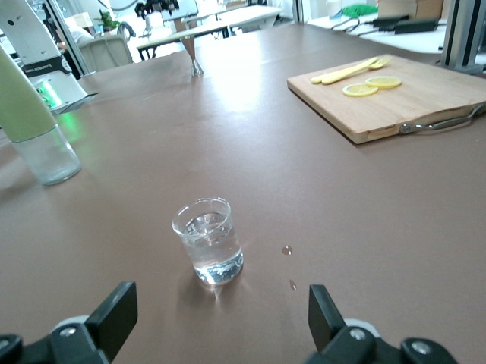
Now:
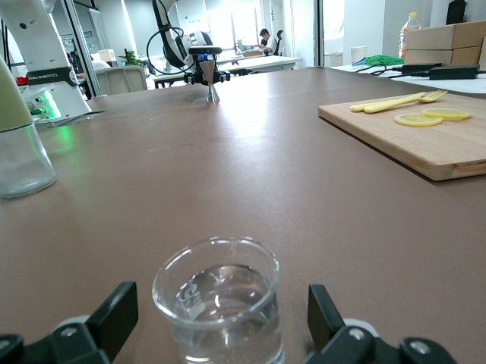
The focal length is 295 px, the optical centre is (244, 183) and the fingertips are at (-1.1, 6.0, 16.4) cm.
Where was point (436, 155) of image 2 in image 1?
[359, 124]
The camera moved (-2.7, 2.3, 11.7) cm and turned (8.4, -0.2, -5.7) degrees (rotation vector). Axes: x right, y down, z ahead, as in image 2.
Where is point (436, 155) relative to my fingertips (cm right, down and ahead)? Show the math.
In image 1: (359, 124)
Lens distortion: small
Without the rotation = (359, 124) rotated by (-8.4, 0.2, 5.7) degrees = (361, 179)
Parallax in x = 361 - 436 = -75 px
Pixels from centre = 361 - 244 = 117 px
Depth = (focal length * move right - pixels from centre * move ahead) / parallax = (295 * (-2.7) - 117 * 11.7) / (-75) = (-796.5 - 1368.9) / (-75) = -2165.4 / (-75) = 28.9 cm
Right of the camera ≈ 19.0 cm
Down from the camera ≈ -2.8 cm
From the fingertips = (right, down, depth) - fingertips = (19.0, -2.8, 28.9) - (-1.1, 6.0, 16.4) = (20.1, -8.8, 12.5) cm
Would the fingertips close on that exact spot? no
